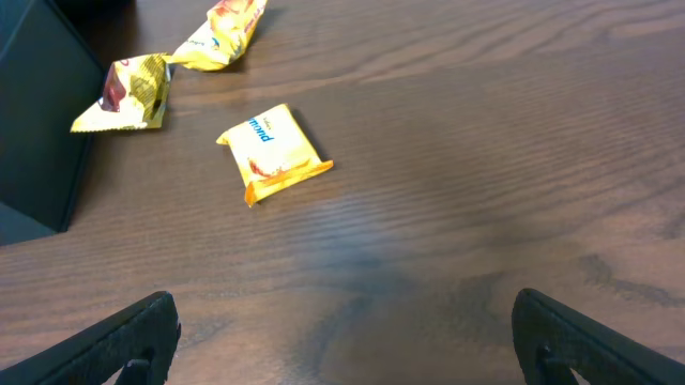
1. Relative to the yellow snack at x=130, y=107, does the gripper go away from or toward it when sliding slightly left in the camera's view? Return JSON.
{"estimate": "toward"}
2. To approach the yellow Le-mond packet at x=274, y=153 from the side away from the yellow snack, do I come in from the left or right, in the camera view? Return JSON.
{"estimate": "right"}
